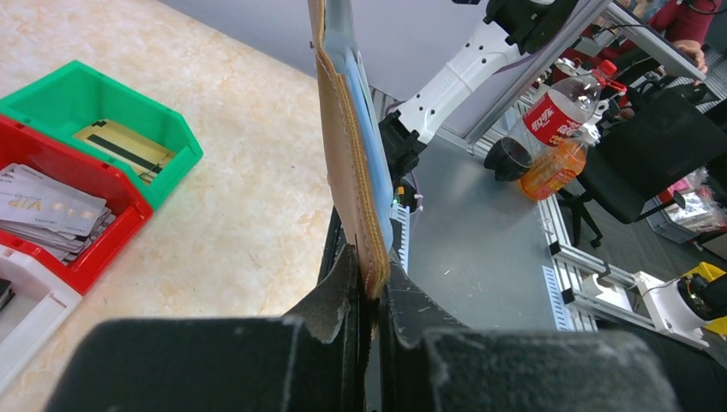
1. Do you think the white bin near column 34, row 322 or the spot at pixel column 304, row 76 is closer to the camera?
white bin near column 34, row 322
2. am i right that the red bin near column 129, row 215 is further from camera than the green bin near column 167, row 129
nope
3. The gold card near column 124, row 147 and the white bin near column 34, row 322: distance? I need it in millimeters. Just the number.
249
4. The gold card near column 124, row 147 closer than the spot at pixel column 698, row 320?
yep
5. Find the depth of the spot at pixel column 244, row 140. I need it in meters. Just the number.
0.626
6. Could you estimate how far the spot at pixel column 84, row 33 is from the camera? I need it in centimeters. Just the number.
59.7
